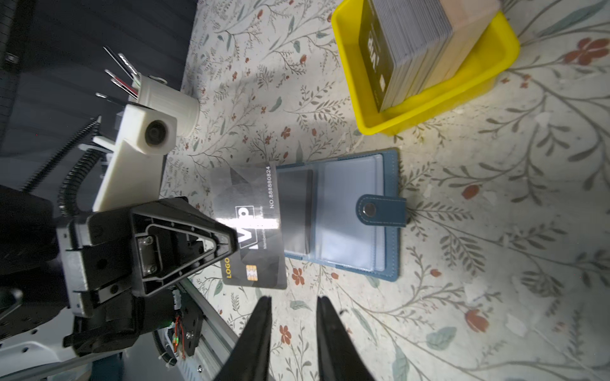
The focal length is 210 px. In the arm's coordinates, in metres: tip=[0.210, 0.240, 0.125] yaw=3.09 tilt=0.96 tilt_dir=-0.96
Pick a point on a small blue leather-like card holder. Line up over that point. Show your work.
Small blue leather-like card holder: at (349, 214)
Where the gripper would land: (385, 279)
Error right in the image ≈ -0.026 m
Error up in the image ≈ 0.052 m
Image right, in the arm's axes = (cos(yaw), sin(yaw)) = (cos(3.09), sin(3.09)) = (-0.999, 0.052)
Image up, in the arm's axes = (-sin(yaw), cos(yaw)) = (-0.052, -0.999)
Move = error right × image right + error up × image up = -0.026 × (-0.999, 0.052) + 0.052 × (-0.052, -0.999) = (0.023, -0.053) m
New position = tip + move = (0.210, 0.240) + (0.023, -0.053) = (0.233, 0.187) m
Distance to move = √(0.023² + (-0.053)²) = 0.058 m
Lined up already (within 0.02 m)? 0.058 ≥ 0.02, so no
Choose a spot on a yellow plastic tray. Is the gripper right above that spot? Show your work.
Yellow plastic tray: at (412, 112)
Where the gripper would land: (385, 279)
Error right in the image ≈ 0.041 m
Error up in the image ≈ 0.108 m
Image right, in the arm's axes = (cos(yaw), sin(yaw)) = (cos(3.09), sin(3.09)) = (-0.999, 0.052)
Image up, in the arm's axes = (-sin(yaw), cos(yaw)) = (-0.052, -0.999)
Move = error right × image right + error up × image up = 0.041 × (-0.999, 0.052) + 0.108 × (-0.052, -0.999) = (-0.047, -0.106) m
New position = tip + move = (0.210, 0.240) + (-0.047, -0.106) = (0.163, 0.134) m
Distance to move = √((-0.047)² + (-0.106)²) = 0.116 m
Lined up (within 0.02 m)? 0.116 ≥ 0.02, so no
